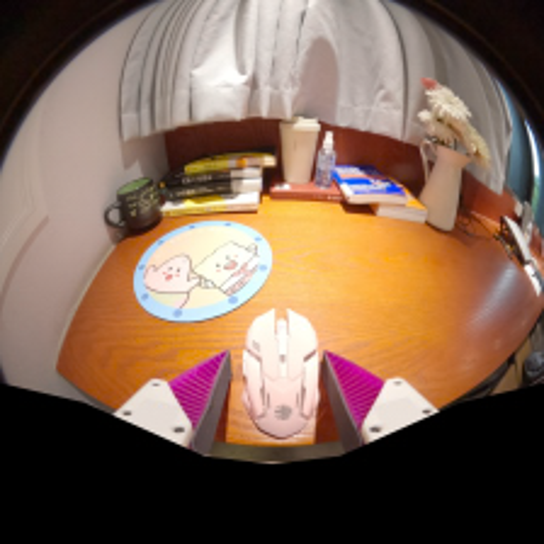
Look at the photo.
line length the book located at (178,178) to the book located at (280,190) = 23.4 cm
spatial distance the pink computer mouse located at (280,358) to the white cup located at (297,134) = 41.8 cm
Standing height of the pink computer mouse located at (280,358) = 4.1 cm
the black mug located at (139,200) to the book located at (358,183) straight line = 46.3 cm
